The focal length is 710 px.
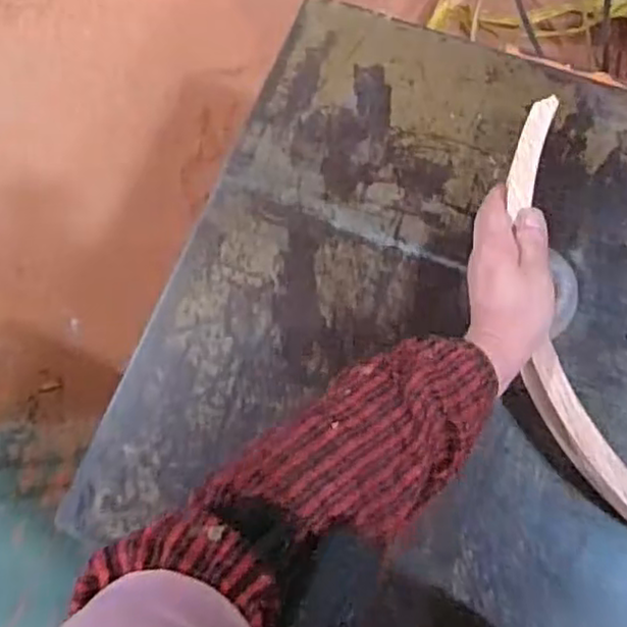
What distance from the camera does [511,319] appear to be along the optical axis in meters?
0.516

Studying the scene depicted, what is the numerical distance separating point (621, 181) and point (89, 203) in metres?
1.282

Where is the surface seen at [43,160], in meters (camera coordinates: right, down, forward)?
(-0.610, -0.363, 1.680)

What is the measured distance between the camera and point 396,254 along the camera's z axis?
673 mm

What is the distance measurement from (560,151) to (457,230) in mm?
130

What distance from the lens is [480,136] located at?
0.672 metres

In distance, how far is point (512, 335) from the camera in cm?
51.6

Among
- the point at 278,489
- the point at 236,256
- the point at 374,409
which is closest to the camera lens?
the point at 278,489

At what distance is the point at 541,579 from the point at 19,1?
176.2 cm

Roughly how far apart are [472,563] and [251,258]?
0.334 m

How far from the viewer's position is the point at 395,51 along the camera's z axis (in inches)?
27.70

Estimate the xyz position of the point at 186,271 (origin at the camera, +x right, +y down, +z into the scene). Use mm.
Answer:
(-119, -45, 709)

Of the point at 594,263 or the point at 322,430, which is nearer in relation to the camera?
the point at 322,430

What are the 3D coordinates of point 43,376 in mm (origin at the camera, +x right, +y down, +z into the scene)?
(-548, 115, 1595)

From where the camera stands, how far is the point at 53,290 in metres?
1.630

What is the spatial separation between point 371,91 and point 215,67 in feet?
3.178

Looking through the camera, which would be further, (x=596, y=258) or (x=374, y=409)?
(x=596, y=258)

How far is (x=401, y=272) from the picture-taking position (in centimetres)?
66.9

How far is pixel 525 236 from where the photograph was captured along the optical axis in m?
0.543

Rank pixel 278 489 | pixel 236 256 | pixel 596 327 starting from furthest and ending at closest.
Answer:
pixel 236 256 → pixel 596 327 → pixel 278 489

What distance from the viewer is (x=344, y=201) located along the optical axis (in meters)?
0.688

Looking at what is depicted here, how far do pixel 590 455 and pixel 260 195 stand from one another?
0.384 metres

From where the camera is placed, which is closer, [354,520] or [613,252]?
[354,520]
